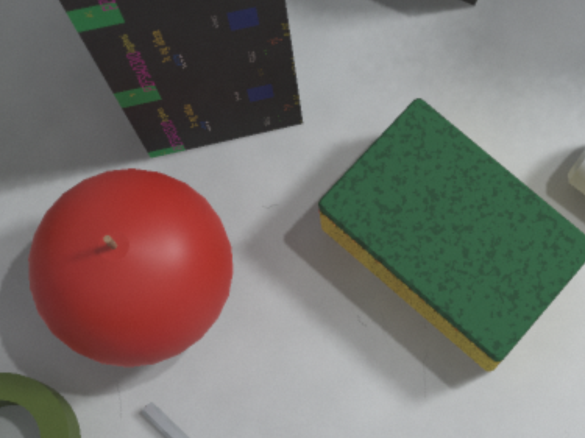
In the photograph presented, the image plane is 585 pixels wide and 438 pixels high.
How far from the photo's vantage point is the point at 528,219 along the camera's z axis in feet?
1.392

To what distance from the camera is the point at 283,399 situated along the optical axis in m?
0.448

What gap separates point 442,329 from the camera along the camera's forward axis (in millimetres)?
442

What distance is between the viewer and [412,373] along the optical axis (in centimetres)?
44.8

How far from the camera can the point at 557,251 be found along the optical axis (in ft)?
1.379

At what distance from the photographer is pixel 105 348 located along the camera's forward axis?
407 mm

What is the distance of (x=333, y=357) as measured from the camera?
1.481 feet
